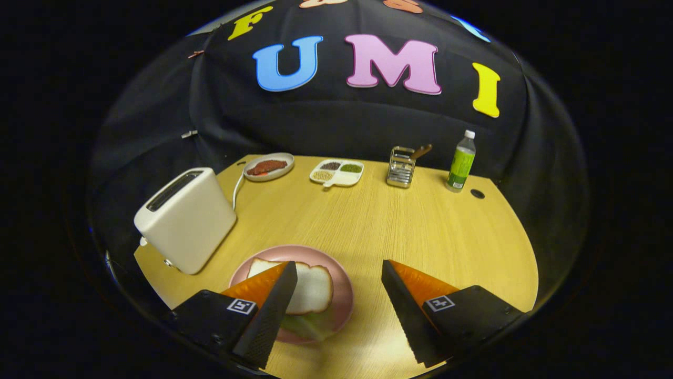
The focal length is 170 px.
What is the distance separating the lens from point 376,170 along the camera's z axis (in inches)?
22.33

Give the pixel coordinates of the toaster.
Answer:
(186, 226)

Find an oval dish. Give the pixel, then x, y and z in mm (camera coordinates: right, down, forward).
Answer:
(268, 167), at (-270, -124, 591)

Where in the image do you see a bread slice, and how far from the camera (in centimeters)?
(314,287), 19.8 centimeters

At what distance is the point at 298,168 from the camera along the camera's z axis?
0.616 meters

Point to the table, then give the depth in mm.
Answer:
(378, 226), 342 mm

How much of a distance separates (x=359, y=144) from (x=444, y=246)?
0.521 m

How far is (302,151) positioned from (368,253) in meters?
0.604

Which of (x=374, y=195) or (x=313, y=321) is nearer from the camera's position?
(x=313, y=321)

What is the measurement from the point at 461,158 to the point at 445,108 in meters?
0.269

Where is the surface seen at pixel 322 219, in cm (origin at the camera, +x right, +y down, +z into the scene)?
(-4.2, 5.8, 36.7)

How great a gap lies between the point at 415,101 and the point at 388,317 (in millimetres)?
689

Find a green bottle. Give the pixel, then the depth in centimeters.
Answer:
(461,162), 38.5 centimeters

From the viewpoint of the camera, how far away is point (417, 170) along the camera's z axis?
56.3cm

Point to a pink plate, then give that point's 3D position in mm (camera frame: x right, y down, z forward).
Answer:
(344, 295), at (4, 154, 200)

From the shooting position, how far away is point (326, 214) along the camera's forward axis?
15.07 inches

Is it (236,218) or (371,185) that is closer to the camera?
(236,218)

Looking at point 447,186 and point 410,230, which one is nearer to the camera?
point 410,230

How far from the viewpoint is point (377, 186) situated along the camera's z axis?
480 millimetres

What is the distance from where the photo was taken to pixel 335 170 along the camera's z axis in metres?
0.546

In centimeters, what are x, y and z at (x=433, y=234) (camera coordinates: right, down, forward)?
(18.9, 9.0, 31.1)

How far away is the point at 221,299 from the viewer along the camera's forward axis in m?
0.061

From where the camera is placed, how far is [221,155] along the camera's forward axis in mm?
846
